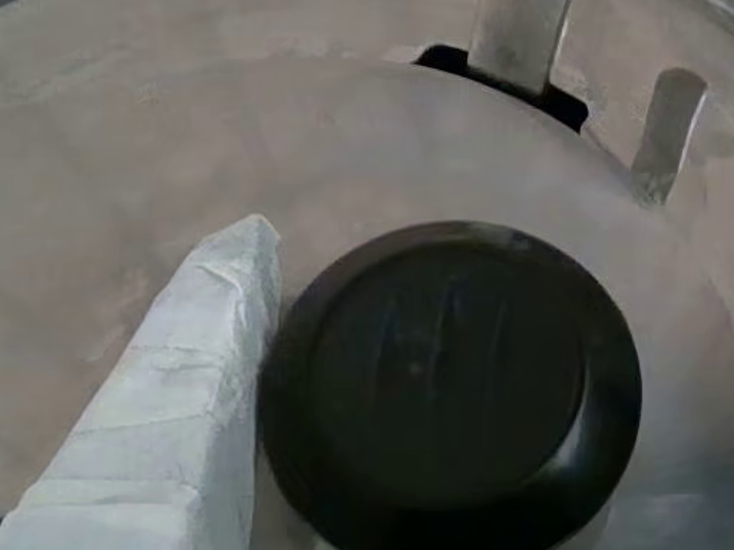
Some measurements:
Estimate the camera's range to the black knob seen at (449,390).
Approximately 4.3 inches.
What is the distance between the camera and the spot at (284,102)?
Approximately 6.3 inches.
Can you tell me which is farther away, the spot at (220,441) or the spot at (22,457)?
The spot at (22,457).
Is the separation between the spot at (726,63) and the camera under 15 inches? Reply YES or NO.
YES.
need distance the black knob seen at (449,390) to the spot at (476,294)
Approximately 0.5 inches.
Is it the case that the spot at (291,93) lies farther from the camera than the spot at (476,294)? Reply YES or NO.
YES.
